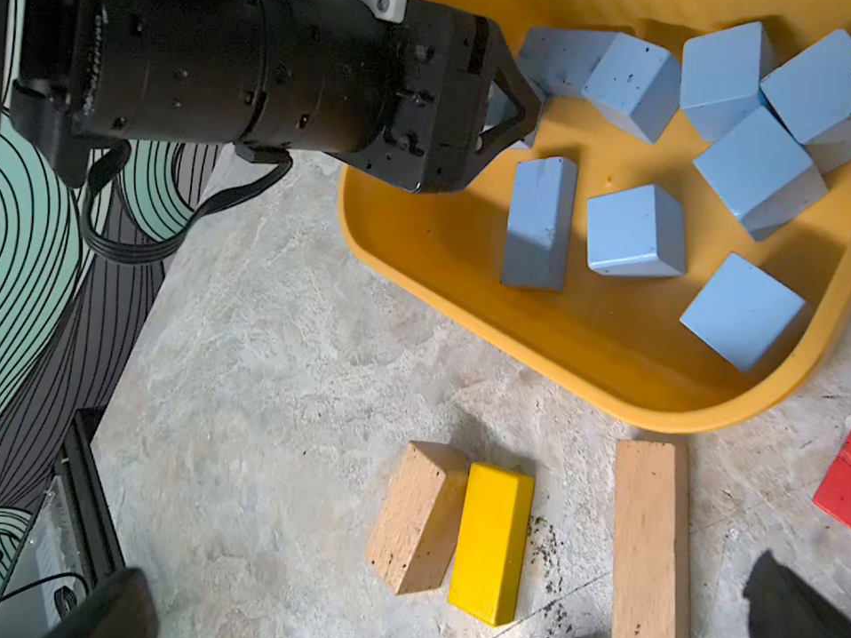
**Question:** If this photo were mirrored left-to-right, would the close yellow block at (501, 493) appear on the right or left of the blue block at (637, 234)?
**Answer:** right

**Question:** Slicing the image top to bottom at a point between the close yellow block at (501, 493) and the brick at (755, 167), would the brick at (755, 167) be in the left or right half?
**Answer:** right

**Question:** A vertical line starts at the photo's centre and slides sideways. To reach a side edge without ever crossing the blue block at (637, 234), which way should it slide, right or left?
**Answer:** left

